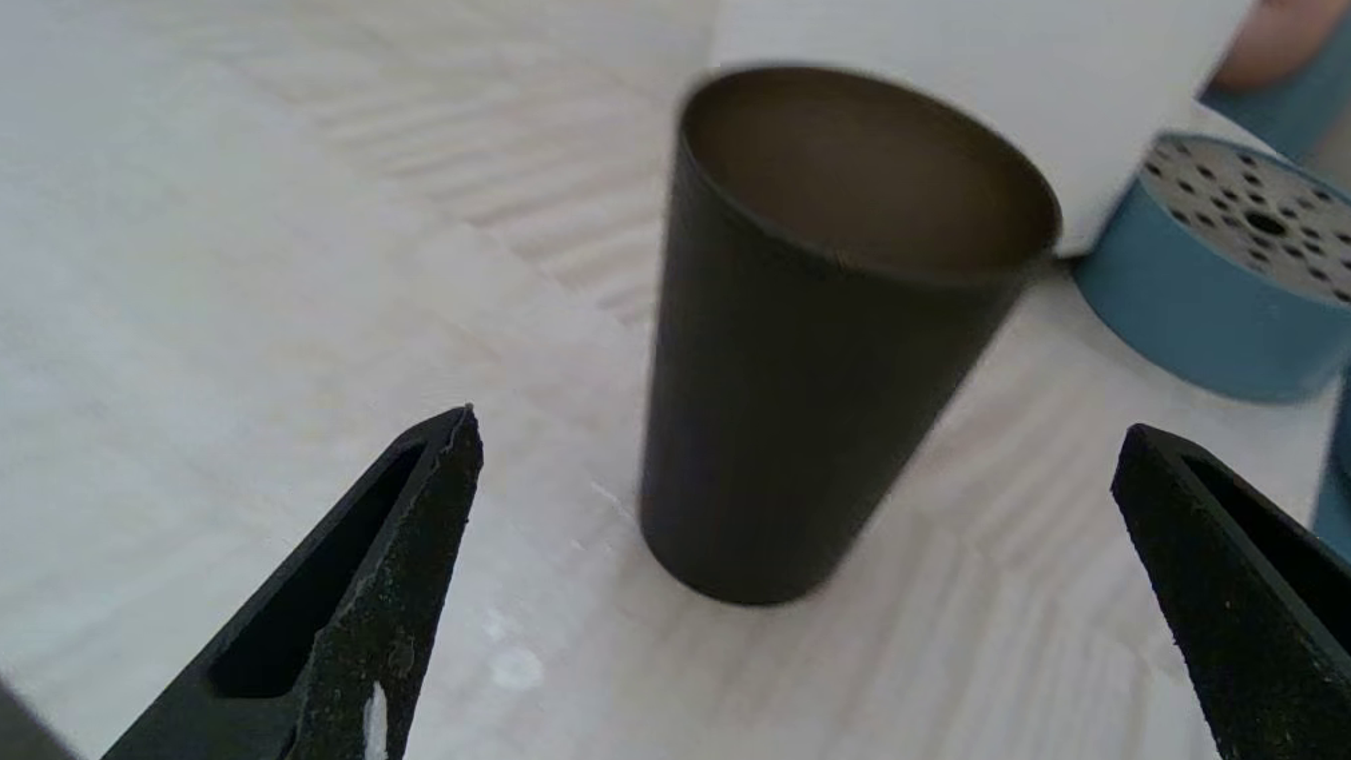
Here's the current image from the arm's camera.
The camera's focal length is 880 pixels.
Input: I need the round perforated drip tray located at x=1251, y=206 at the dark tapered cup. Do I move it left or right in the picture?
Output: Left
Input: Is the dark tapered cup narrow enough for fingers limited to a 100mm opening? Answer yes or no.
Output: Yes
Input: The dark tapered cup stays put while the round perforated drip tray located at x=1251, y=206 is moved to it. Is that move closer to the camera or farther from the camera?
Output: Closer
